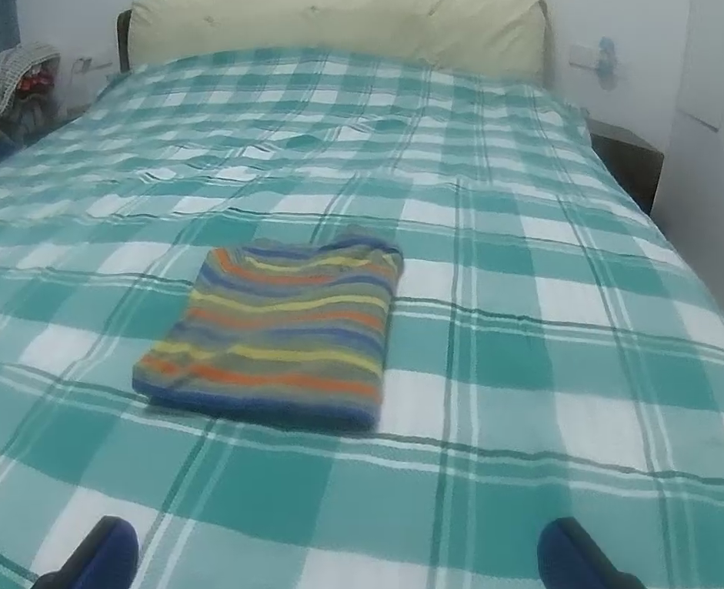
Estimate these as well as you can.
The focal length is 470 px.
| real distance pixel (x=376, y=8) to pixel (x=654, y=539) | 174.0 centimeters |
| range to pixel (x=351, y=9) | 150.3 centimeters |
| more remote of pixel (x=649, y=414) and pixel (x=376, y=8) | pixel (x=376, y=8) |
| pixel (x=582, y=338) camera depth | 42.5 centimeters |
